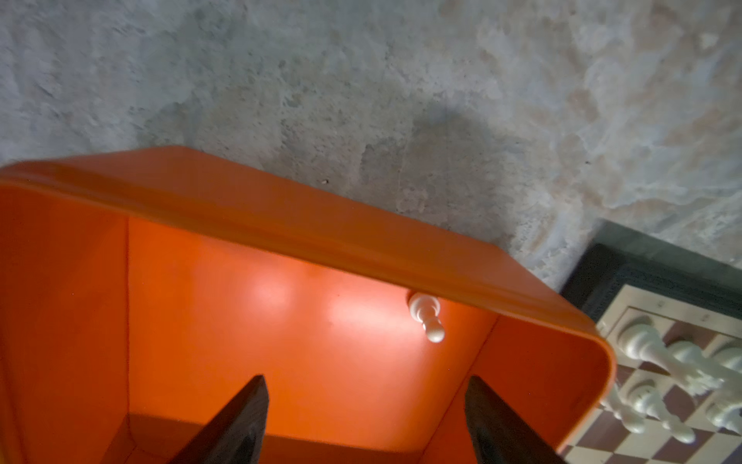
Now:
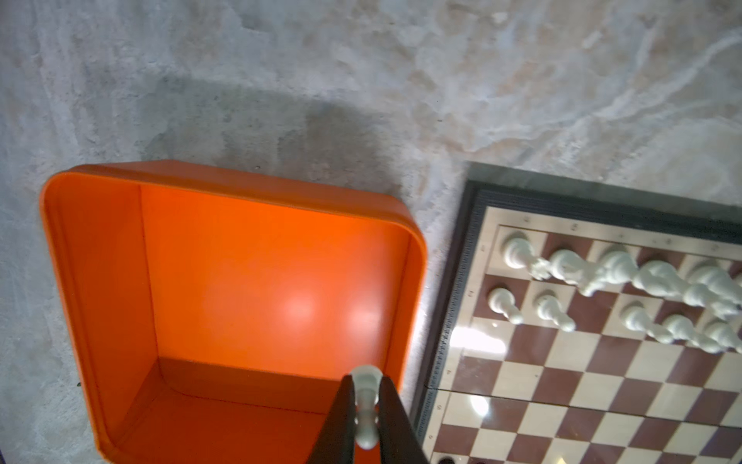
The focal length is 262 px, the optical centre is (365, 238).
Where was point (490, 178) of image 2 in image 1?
[618, 242]
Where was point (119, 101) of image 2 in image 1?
[108, 34]
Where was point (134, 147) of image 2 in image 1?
[126, 117]
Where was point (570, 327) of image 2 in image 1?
[689, 438]
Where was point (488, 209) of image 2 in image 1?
[624, 287]
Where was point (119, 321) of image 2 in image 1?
[78, 391]
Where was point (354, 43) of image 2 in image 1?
[513, 28]
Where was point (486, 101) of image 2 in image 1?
[650, 149]
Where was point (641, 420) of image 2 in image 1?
out of view
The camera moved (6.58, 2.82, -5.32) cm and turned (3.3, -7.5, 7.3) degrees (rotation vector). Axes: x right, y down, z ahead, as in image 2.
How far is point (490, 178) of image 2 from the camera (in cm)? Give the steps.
Same point in image 1: (618, 242)
Lens distortion: small
Without the rotation = (618, 242) rotated by (-3.3, 7.5, -7.3) degrees = (693, 219)
Disparity in x = 693 - 490 = 203 px
Pixels from centre = 693 - 365 = 328 px
Depth = (focal length * move right - pixels from centre * move ahead) / disparity = (262 * 6.58 - 328 * (-5.32)) / 203 = (1723.96 - (-1744.96)) / 203 = 3468.92 / 203 = 17.1 cm
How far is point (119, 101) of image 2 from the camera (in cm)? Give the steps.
Same point in image 1: (108, 34)
Lens distortion: small, but non-square pixels can throw off triangulation
Estimated depth ≈ 16.1 cm
